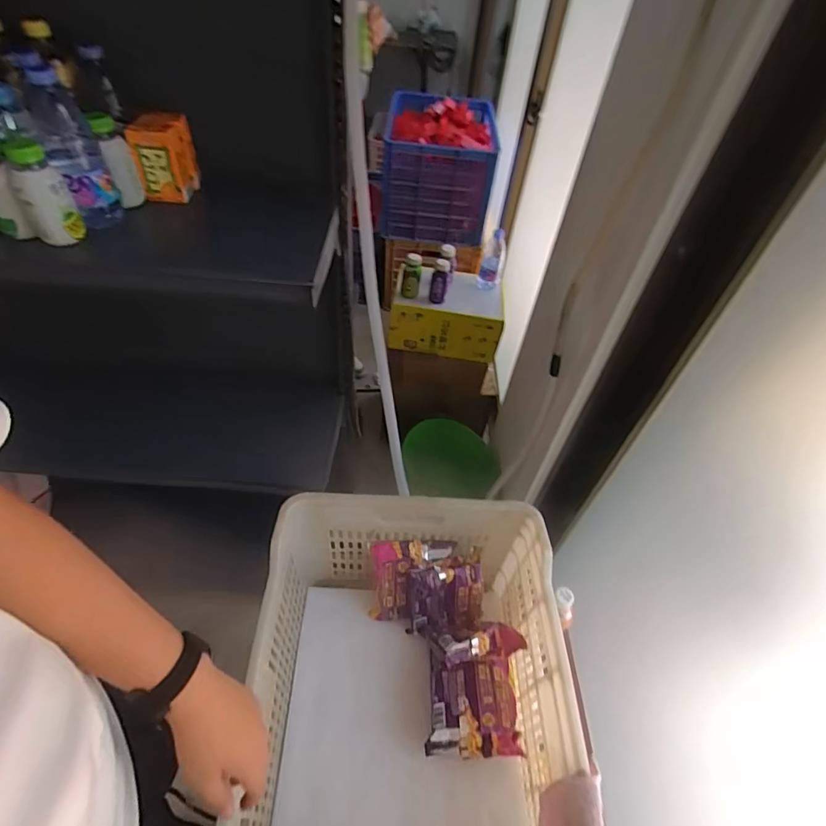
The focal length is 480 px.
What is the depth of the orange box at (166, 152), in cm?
77.6
